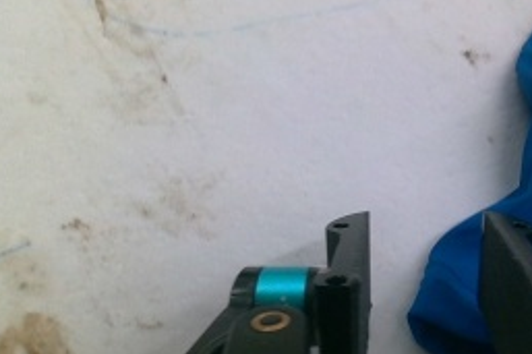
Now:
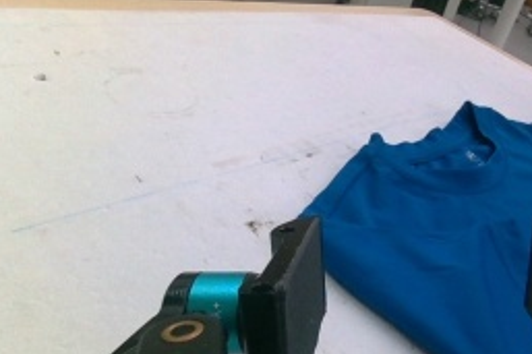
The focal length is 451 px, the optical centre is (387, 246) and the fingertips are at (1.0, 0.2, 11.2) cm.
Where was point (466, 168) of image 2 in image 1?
out of view
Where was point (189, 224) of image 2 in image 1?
[406, 45]
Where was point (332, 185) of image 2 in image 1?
out of view
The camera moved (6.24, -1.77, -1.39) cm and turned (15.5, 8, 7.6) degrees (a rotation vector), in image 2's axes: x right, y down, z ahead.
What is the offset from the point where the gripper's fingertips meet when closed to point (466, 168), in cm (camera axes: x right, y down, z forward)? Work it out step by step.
Match in image 1: out of view, so can't triangulate
Depth by eye ≈ 29.9 cm
Right of the camera = (x - centre x) × depth / focal length = (466 - 387) × 29.9 / 451 = 5.2 cm
Down from the camera = (y - centre y) × depth / focal length = (168 - 246) × 29.9 / 451 = -5.2 cm
From the fingertips = (right, down, depth) - fingertips = (5.2, -5.2, 29.9) - (1.0, 0.2, 11.2) = (4.2, -5.4, 18.7) cm
Between the fingers? no
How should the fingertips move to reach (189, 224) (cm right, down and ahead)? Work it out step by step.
Match in image 1: (406, 45)
Lens distortion: small
With the camera's turn undone = (406, 45) rotated by (-15.5, -8, -7.6) degrees = (326, 181)
Disparity in x = 326 - 189 = 137 px
Pixels from centre = 326 - 387 = -61 px
Depth = (focal length × move right - pixels from centre × move ahead) / disparity = (451 × 6.24 - (-61) × (-1.39)) / 137 = (2814.24 - 84.79) / 137 = 2729.45 / 137 = 19.9 cm
Right of the camera = (x - centre x) × depth / focal length = (189 - 387) × 19.9 / 451 = -8.7 cm
Down from the camera = (y - centre y) × depth / focal length = (224 - 246) × 19.9 / 451 = -1.0 cm
From the fingertips = (right, down, depth) - fingertips = (-8.7, -1.0, 19.9) - (1.0, 0.2, 11.2) = (-9.7, -1.2, 8.7) cm
Between the fingers? no
